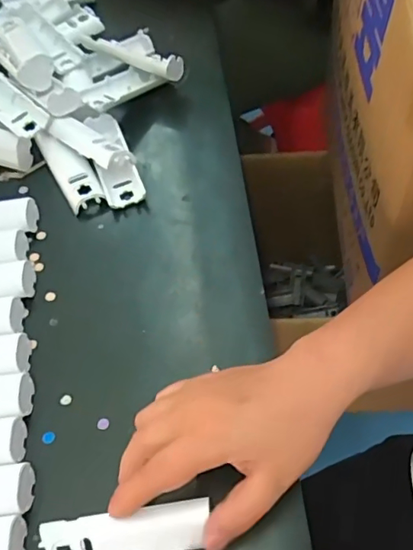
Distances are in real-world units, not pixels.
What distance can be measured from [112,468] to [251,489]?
0.113 m

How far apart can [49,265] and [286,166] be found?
644 millimetres

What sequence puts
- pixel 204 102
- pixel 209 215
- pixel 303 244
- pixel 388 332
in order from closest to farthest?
pixel 388 332
pixel 209 215
pixel 204 102
pixel 303 244

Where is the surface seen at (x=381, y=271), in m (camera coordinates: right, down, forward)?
(0.194, 0.000, 0.555)

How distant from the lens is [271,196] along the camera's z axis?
108.2 cm

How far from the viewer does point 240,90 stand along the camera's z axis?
0.998 metres

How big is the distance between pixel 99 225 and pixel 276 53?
59.8 centimetres

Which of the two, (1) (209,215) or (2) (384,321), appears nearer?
(2) (384,321)

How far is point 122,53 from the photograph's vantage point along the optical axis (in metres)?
0.573

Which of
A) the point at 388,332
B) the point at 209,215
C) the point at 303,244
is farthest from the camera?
the point at 303,244

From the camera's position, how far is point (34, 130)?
517 millimetres

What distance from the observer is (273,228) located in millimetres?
1163

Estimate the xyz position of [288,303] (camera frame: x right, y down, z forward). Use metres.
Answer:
(0.192, 0.074, 1.167)

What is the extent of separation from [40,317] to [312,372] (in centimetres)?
23.2

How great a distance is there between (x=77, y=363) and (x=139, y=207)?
16.1 centimetres

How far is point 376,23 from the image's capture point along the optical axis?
52.1cm

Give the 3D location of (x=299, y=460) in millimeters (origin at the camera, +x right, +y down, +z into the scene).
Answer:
(56, 112, 291)

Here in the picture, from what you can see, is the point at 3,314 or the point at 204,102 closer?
the point at 3,314

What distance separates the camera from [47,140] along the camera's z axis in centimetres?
52.3

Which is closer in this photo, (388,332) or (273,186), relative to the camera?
(388,332)

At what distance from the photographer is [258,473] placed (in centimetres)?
28.6

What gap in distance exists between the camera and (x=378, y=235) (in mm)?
545

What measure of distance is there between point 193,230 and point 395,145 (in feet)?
0.641
